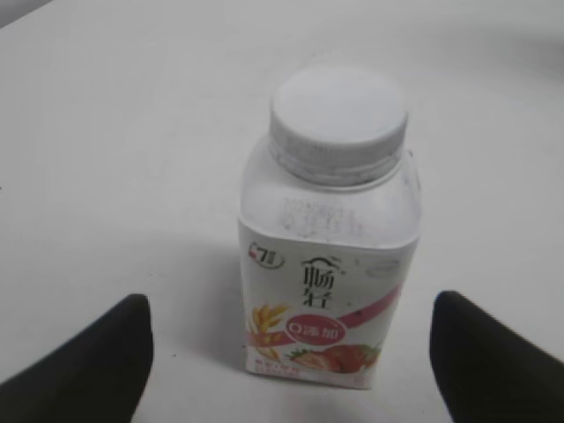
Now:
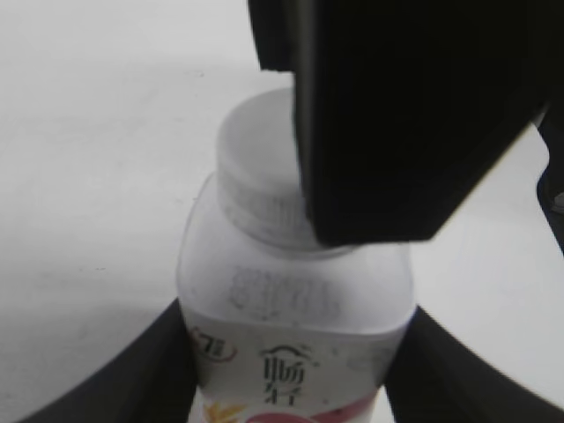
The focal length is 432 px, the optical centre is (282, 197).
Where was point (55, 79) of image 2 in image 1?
[187, 49]
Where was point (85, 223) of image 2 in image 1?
[211, 171]
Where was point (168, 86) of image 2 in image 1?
[282, 62]
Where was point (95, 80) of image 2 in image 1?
[220, 52]
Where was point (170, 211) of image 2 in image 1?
hidden
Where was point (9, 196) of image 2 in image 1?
[152, 143]
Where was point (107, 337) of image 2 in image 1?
[227, 261]
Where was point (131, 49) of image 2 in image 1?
[251, 26]
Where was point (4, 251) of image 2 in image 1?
[150, 186]
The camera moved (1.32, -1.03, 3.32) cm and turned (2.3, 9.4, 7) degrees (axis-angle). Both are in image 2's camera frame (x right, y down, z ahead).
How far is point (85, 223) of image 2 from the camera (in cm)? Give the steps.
Match in image 1: (211, 171)
Lens distortion: small
Without the rotation = (211, 171) rotated by (-2.3, -9.4, -7) degrees = (134, 201)
Disparity in x = 134 − 85 = 49 px
Pixels from centre = 134 − 282 = -148 px
Depth = (focal length × move right − pixels from centre × move ahead) ÷ disparity = (432 × 1.32 − (-148) × 3.32) ÷ 49 = (570.24 − (-491.36)) ÷ 49 = 1061.6 ÷ 49 = 21.7 cm
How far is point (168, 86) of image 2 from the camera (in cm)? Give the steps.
Match in image 1: (282, 62)
Lens distortion: small
Without the rotation = (282, 62) rotated by (-2.3, -9.4, -7) degrees = (195, 84)
Disparity in x = 195 − 168 = 27 px
Pixels from centre = 195 − 282 = -87 px
Depth = (focal length × move right − pixels from centre × move ahead) ÷ disparity = (432 × 1.32 − (-87) × 3.32) ÷ 27 = (570.24 − (-288.84)) ÷ 27 = 859.08 ÷ 27 = 31.8 cm
